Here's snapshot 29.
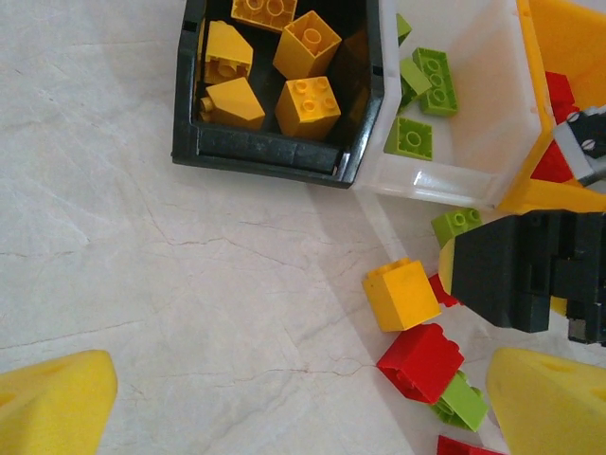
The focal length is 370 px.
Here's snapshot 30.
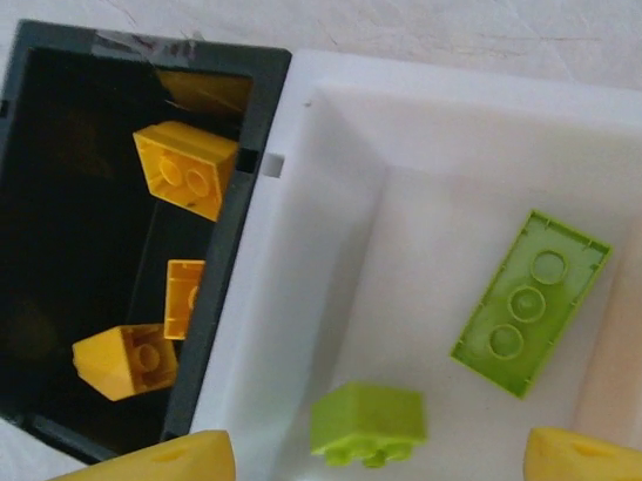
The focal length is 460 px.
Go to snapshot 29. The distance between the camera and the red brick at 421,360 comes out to 23 cm.
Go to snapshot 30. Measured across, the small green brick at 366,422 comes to 3 cm.
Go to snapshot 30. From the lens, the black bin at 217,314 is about 14 cm away.
